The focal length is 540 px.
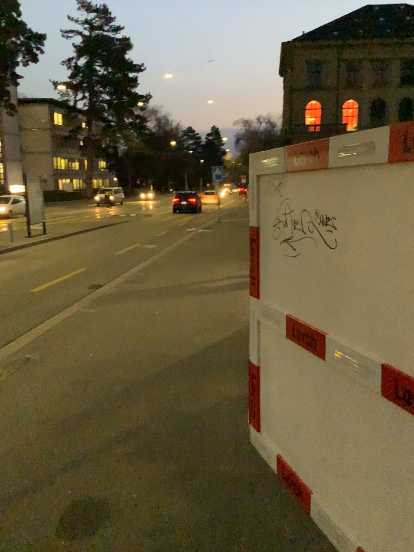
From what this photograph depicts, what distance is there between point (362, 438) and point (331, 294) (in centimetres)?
72

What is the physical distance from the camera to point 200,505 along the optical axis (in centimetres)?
329

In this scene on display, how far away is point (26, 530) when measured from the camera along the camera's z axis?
10.1 feet

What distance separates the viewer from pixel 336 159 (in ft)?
8.67

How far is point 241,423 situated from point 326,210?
226cm

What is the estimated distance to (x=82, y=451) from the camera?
13.0 ft

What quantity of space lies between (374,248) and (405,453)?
0.87 metres

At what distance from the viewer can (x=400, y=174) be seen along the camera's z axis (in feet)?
7.17

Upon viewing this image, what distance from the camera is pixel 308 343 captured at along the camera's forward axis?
122 inches

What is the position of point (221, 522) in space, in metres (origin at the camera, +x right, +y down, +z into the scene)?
(0.08, 1.42, 3.11)

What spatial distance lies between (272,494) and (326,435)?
700 millimetres

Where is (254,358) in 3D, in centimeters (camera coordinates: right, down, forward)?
(35, 61, 400)

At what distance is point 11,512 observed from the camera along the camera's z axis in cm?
323

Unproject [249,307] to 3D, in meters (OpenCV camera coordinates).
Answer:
(0.31, 0.23, 3.97)

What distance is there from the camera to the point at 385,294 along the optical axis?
2.36 m

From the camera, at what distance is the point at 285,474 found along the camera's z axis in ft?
11.3
